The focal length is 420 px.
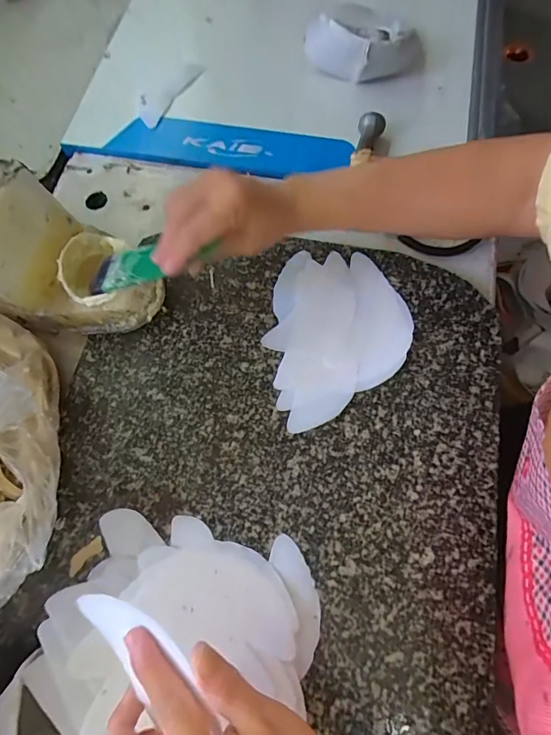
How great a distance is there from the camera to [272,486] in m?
0.351

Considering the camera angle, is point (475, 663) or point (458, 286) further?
point (458, 286)

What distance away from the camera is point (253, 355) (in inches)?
15.38

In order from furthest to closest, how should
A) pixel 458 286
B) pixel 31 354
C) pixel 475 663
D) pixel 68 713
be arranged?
1. pixel 458 286
2. pixel 31 354
3. pixel 475 663
4. pixel 68 713

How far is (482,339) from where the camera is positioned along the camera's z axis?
1.272 feet

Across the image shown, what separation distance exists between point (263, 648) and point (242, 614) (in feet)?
0.083

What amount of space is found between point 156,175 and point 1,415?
0.341 metres

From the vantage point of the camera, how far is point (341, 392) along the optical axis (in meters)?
0.371

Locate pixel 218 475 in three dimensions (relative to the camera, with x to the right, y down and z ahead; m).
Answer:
(-0.049, 0.091, 0.355)

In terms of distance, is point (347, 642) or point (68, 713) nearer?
point (68, 713)

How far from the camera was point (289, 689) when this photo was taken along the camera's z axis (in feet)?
0.942

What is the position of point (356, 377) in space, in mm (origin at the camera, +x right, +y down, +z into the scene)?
(73, 9, 376)

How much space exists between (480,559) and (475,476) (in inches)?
2.46

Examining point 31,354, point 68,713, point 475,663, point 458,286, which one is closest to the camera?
point 68,713

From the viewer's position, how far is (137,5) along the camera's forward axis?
0.579 m

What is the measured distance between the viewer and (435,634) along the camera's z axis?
1.026 feet

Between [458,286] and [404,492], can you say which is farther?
[458,286]

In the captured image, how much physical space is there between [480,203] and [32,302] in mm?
382

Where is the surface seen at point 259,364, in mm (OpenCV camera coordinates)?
(-15, -3, 388)

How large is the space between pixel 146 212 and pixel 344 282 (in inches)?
9.68

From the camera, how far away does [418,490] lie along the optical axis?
1.137 ft

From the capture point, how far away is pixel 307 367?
14.96 inches

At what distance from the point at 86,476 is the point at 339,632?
0.238 metres
